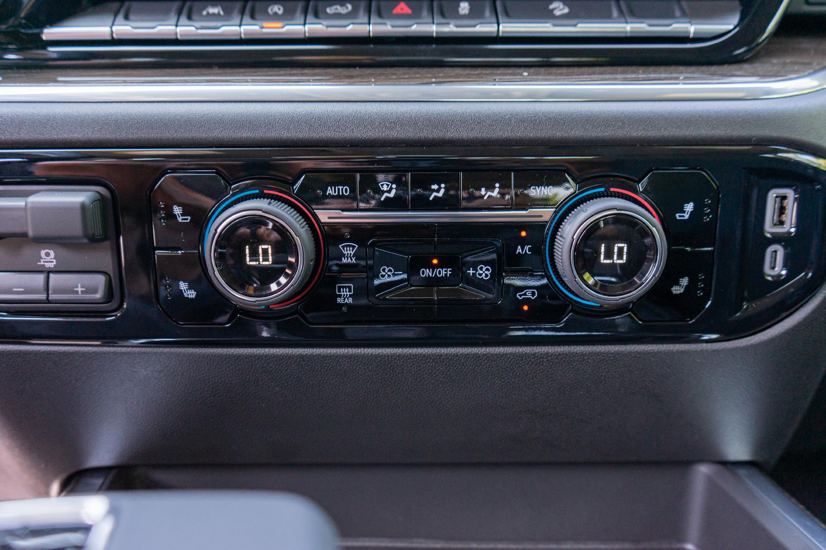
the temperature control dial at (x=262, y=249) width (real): 0.048 metres
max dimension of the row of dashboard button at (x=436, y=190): 0.110 metres
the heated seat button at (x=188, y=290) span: 0.040 metres
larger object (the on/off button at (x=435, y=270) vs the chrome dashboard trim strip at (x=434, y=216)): the chrome dashboard trim strip
